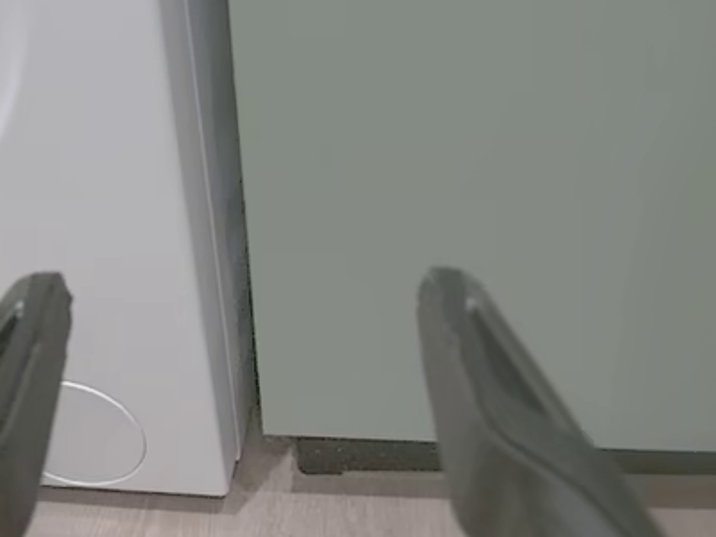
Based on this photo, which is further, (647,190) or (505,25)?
(647,190)

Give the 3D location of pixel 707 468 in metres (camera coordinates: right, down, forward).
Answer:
(0.255, 0.146, 0.690)

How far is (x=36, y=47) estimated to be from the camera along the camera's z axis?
1.531ft

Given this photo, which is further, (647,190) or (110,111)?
(647,190)

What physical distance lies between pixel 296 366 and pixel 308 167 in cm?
16.1

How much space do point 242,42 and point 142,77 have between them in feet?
0.20

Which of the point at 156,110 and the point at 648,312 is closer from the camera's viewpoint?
the point at 156,110

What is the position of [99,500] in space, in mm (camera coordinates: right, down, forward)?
(-215, 194, 719)

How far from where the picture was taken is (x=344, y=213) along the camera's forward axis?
0.55 meters

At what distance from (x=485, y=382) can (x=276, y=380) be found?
542 millimetres

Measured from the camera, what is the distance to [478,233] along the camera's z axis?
0.55 m

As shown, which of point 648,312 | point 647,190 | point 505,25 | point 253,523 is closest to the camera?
point 505,25

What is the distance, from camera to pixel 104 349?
23.55 inches

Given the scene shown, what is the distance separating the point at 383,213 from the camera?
0.55 metres

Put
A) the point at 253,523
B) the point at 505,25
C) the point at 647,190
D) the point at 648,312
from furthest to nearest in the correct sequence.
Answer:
the point at 253,523 > the point at 648,312 > the point at 647,190 > the point at 505,25

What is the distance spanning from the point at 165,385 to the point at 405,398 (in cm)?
17.0

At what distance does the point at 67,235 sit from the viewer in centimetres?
54.2

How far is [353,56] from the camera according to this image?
48.6 centimetres

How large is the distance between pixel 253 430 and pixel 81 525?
0.17 m

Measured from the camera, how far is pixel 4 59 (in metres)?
0.49

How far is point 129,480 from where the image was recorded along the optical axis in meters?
0.68

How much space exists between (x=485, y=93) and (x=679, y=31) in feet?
0.34

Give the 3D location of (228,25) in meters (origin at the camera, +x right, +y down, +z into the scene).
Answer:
(-0.075, -0.141, 0.500)
